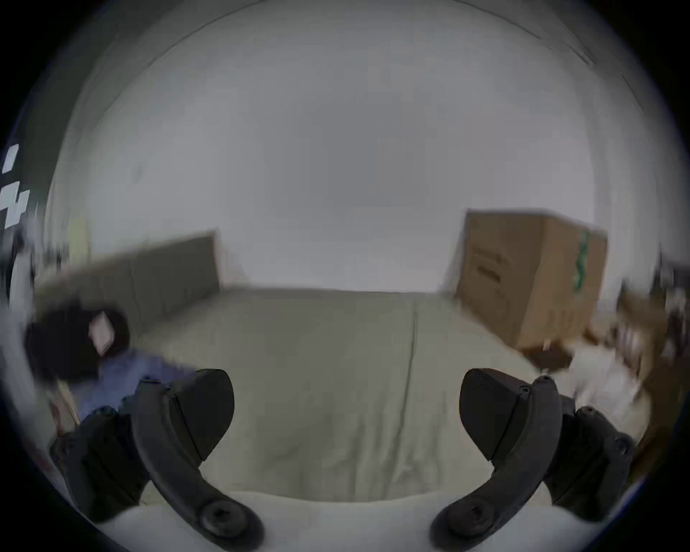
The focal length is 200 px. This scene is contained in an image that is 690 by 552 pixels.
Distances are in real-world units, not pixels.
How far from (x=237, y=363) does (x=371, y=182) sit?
0.997m

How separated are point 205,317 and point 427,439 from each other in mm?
1081

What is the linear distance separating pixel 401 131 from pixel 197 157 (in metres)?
1.347

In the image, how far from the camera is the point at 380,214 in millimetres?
1014

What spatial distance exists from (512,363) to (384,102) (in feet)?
4.206

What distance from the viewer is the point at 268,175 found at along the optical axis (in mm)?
1026

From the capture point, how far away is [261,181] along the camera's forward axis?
1040 mm

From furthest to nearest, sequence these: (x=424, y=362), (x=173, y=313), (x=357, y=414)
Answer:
(x=173, y=313) → (x=424, y=362) → (x=357, y=414)

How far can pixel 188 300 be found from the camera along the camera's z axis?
0.853 metres

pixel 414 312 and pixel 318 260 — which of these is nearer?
pixel 414 312

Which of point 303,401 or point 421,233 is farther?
point 421,233

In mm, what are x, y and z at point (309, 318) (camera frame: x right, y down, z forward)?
(-153, 182, 865)

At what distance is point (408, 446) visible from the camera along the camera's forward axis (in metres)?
0.285

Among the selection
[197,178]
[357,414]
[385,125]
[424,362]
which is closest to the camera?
[357,414]

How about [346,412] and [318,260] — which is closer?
[346,412]

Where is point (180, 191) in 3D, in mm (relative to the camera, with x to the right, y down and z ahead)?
(-1240, -638, 1120)

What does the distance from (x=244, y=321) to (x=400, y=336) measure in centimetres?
68.6

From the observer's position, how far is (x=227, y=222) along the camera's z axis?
1138 mm

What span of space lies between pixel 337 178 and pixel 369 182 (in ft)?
0.546

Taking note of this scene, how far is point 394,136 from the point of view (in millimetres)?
881

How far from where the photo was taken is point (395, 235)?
3.392 ft

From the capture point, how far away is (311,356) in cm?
60.6

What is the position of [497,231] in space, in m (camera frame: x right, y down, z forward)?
(0.654, -0.193, 0.706)
